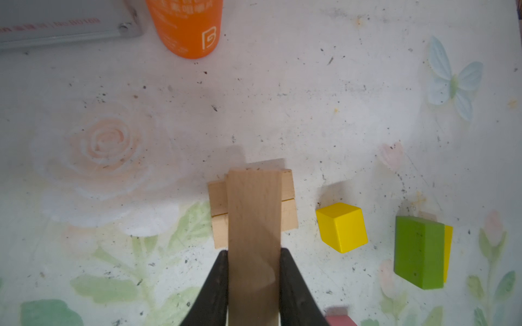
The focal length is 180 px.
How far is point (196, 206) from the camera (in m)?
0.158
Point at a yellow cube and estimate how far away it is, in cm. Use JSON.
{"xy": [339, 219], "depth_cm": 15.9}
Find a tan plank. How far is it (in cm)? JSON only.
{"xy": [265, 206], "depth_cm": 8.7}
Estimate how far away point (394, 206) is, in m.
0.212
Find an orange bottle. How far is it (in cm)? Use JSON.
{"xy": [187, 21], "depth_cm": 11.8}
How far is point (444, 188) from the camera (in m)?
0.232
